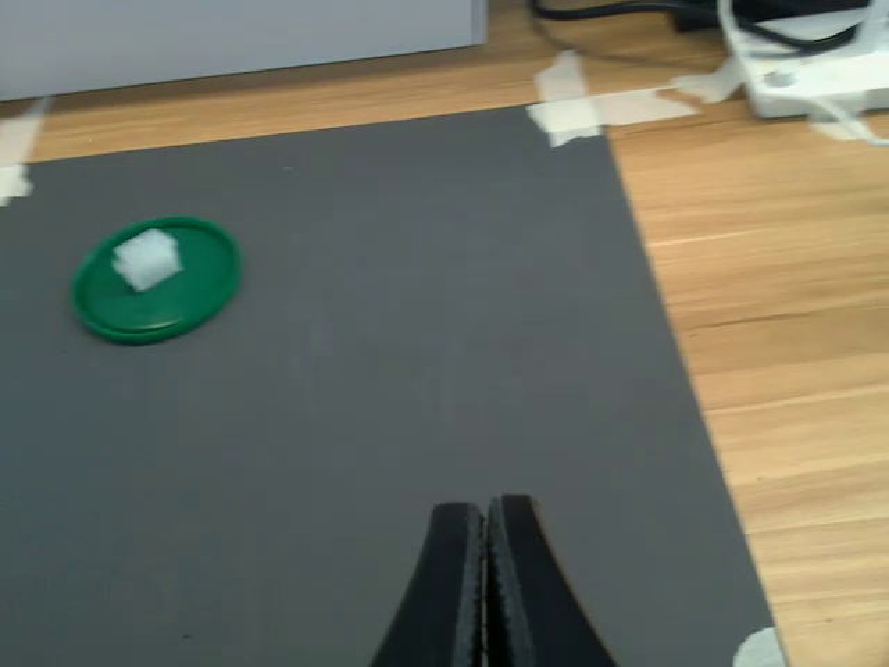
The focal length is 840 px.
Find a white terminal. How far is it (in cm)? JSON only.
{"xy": [145, 260], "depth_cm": 44.5}
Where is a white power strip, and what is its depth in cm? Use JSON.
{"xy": [818, 82], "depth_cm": 50.9}
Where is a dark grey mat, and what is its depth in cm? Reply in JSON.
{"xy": [417, 348], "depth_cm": 42.1}
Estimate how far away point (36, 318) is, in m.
0.449
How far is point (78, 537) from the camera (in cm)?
36.5
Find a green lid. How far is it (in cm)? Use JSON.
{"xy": [195, 298], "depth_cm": 44.7}
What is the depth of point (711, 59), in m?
0.561
